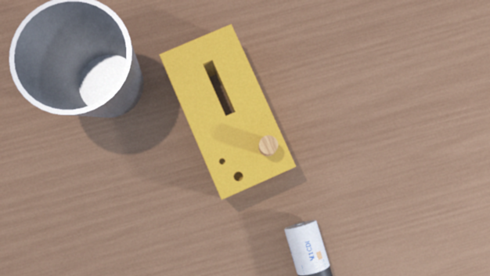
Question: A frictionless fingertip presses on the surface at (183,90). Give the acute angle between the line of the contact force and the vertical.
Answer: 0 deg.

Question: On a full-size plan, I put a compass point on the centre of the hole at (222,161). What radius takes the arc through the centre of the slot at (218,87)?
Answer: 56 mm.

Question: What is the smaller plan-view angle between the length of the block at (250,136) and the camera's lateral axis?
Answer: 66 deg.

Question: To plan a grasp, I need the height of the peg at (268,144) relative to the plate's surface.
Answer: 17 mm.

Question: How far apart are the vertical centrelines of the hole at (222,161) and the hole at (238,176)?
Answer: 16 mm.

